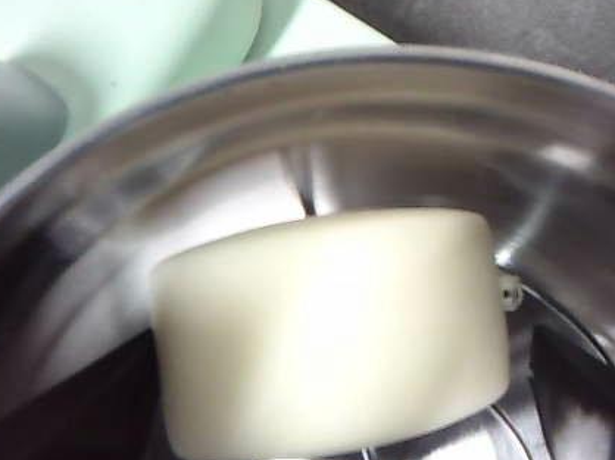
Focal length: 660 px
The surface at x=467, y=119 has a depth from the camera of 9.4 centimetres.
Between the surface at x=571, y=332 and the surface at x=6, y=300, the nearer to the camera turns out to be the surface at x=6, y=300.
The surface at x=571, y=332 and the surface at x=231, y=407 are 6.2 centimetres apart.
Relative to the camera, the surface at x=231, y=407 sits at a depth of 10.3 centimetres.
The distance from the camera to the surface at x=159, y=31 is 14.9 centimetres.
